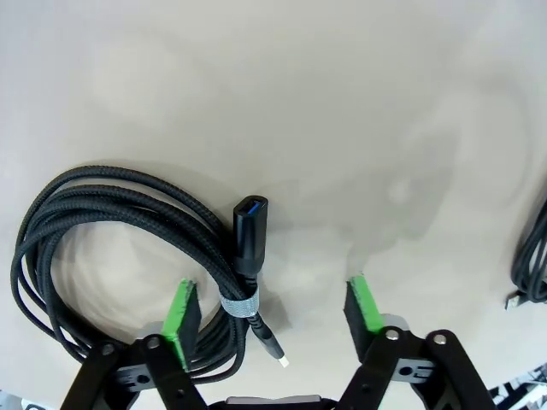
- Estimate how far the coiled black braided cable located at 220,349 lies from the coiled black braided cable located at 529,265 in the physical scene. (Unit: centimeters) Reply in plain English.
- It's about 22.3 cm.
